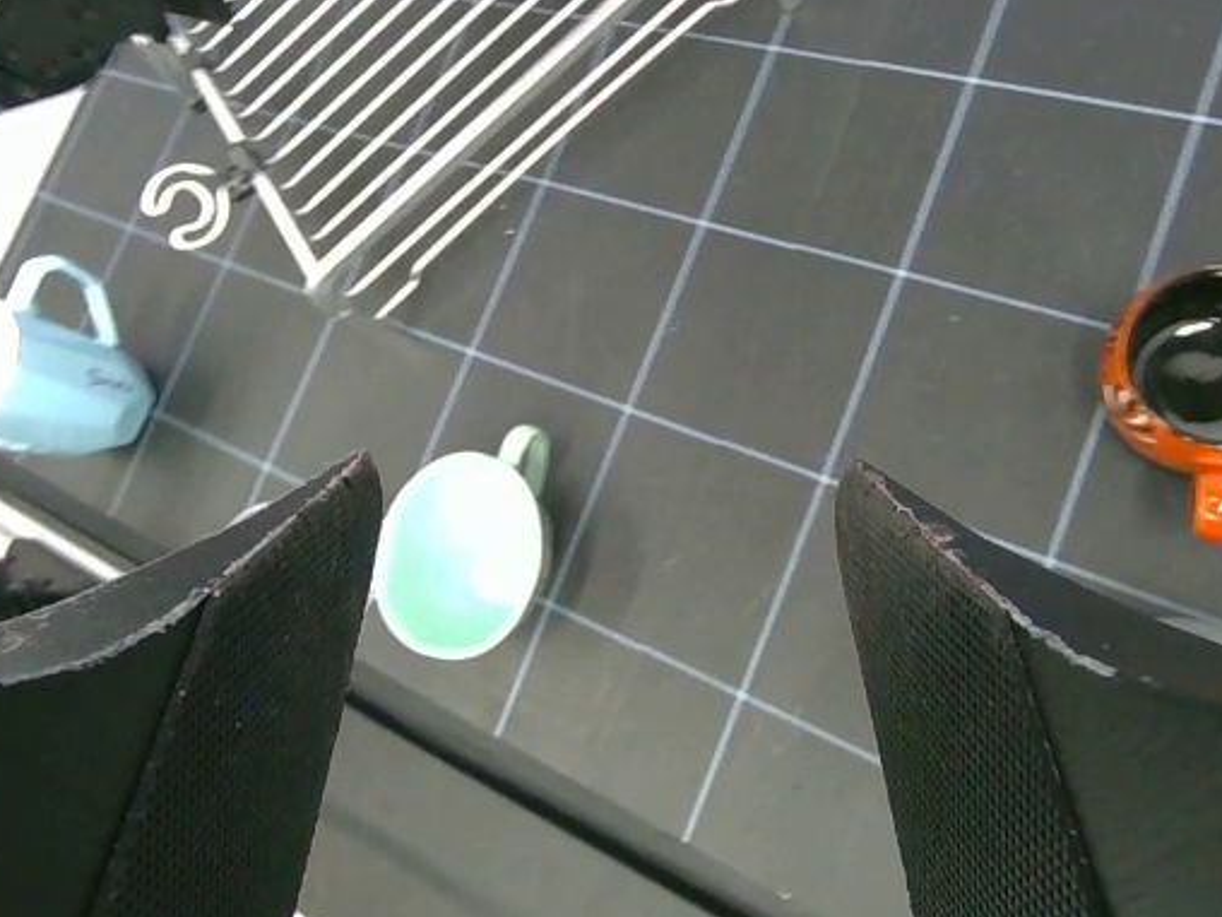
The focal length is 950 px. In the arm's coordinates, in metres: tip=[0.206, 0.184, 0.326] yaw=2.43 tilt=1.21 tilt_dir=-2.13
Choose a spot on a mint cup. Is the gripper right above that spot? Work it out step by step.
Mint cup: at (465, 528)
Where the gripper would land: (871, 602)
Error right in the picture ≈ -0.198 m
Error up in the picture ≈ 0.039 m
Picture right, in the arm's axes = (cos(yaw), sin(yaw)) = (cos(2.43), sin(2.43)) = (-0.757, 0.653)
Picture up, in the arm's axes = (-sin(yaw), cos(yaw)) = (-0.653, -0.757)
Move = error right × picture right + error up × picture up = -0.198 × (-0.757, 0.653) + 0.039 × (-0.653, -0.757) = (0.124, -0.159) m
Target = tip + move = (0.206, 0.184) + (0.124, -0.159) = (0.330, 0.025) m
Distance to move = √(0.124² + (-0.159)²) = 0.202 m
Lined up (within 0.02 m)? 0.202 ≥ 0.02, so no
